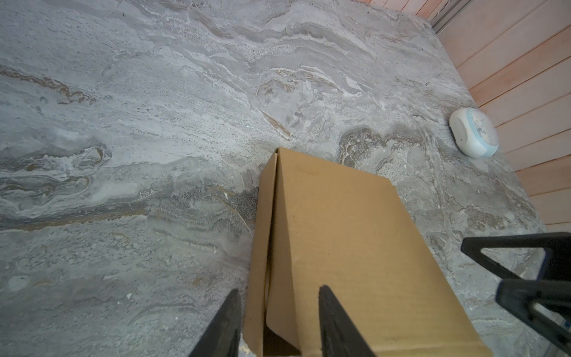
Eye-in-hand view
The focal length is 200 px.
**Question:** So is the brown cardboard box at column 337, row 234 left of the fingers, or right of them?
**Answer:** right

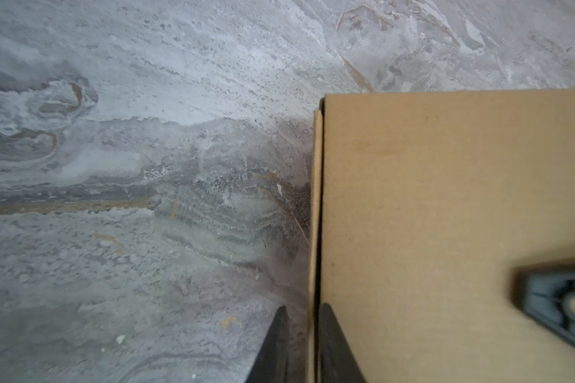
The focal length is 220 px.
**Question:** So is the box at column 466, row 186 left of the fingers, or right of them?
**Answer:** right

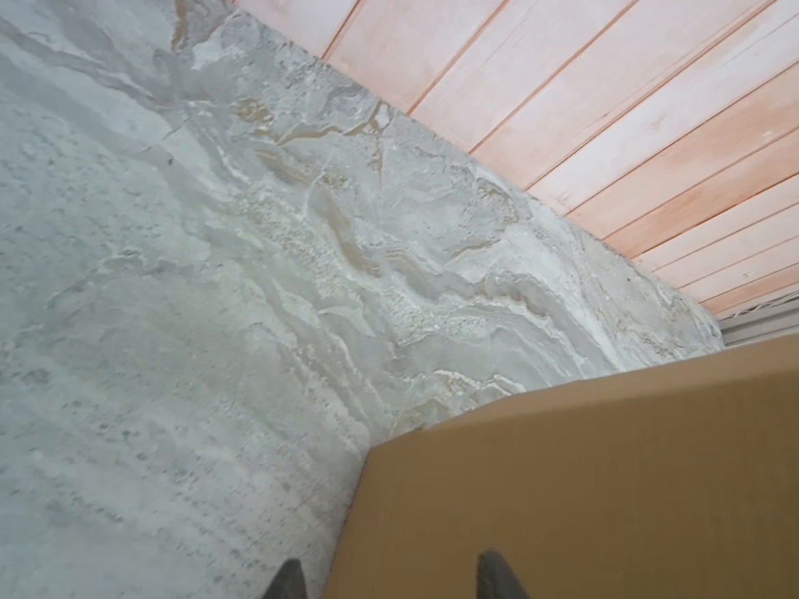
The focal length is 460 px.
**Question:** So is the brown cardboard box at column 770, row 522 left of the fingers, or right of them?
**Answer:** right

